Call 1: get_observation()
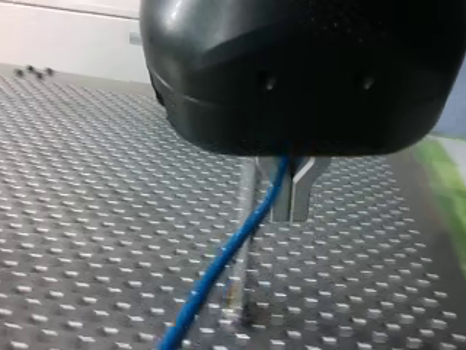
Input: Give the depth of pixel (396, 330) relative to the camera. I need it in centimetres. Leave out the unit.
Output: 26.2
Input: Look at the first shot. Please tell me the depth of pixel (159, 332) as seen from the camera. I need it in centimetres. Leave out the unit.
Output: 24.5
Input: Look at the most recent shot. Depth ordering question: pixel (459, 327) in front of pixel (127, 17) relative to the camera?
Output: Yes
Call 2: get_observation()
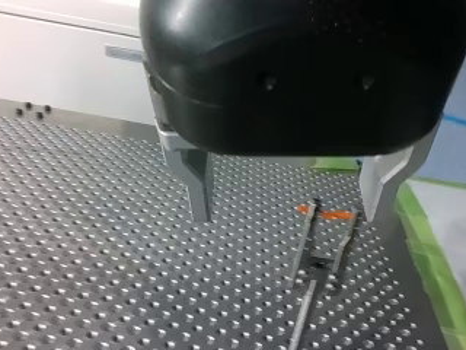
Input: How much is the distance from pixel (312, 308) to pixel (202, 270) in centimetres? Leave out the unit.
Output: 17.2
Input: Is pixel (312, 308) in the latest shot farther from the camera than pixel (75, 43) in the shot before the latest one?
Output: No
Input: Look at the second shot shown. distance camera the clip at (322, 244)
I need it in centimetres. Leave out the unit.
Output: 50.6
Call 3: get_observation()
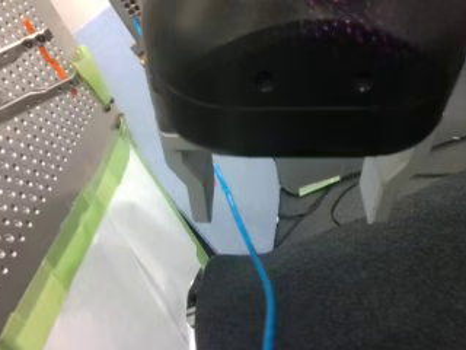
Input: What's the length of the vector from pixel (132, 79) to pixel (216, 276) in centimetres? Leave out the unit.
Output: 39.6
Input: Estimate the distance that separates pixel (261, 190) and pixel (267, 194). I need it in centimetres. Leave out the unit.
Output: 3.7
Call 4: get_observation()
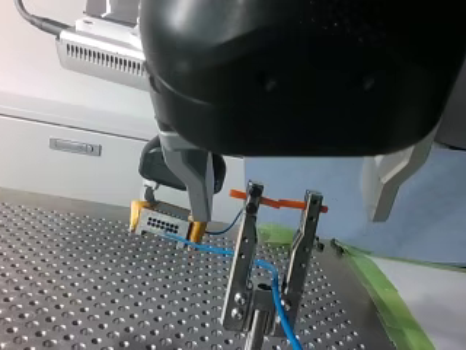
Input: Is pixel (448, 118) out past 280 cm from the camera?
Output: No
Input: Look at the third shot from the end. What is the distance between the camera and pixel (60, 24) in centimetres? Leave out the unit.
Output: 110.6
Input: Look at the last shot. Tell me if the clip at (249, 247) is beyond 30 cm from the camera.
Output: No
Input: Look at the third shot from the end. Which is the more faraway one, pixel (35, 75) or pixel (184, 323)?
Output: pixel (35, 75)
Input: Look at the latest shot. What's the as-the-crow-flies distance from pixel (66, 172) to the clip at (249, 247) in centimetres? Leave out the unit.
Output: 100.3
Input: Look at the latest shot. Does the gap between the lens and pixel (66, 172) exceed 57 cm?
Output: Yes
